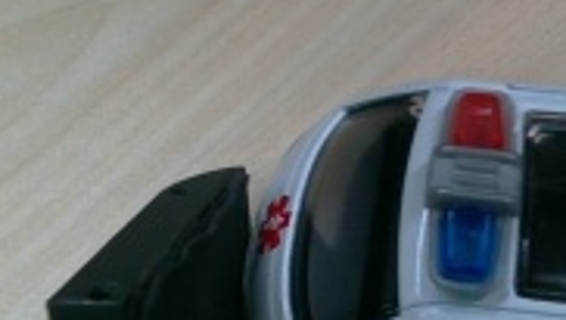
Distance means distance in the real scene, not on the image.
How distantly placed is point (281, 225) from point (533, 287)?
32mm

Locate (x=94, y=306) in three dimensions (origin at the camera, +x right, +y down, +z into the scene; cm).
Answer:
(-1.7, 1.3, 6.6)

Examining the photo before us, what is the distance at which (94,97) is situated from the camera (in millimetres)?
134

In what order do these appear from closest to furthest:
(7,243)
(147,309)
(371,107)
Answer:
(147,309) < (371,107) < (7,243)

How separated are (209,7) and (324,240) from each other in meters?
0.07

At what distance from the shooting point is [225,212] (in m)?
0.09

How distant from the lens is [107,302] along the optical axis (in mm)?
66

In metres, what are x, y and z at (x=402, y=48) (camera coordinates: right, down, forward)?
(0.023, -0.021, 0.126)

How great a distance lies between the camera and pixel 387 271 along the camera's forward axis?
80mm

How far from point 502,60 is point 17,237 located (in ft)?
0.29

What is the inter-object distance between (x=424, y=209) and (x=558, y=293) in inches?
0.69

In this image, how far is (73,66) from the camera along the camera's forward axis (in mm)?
138

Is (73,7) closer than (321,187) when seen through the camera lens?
No

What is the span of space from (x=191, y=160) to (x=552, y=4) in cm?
7.4

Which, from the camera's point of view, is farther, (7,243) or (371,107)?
(7,243)

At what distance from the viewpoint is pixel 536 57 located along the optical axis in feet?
0.39

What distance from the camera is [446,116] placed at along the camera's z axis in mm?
81

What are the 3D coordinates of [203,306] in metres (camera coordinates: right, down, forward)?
(-0.008, 0.017, 0.079)

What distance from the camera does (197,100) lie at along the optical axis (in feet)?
0.43

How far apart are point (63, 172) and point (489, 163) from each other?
8.3 centimetres

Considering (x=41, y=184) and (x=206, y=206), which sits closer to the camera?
(x=206, y=206)

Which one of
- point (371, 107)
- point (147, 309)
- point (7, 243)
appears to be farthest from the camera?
point (7, 243)

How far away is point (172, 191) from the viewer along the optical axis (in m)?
0.09
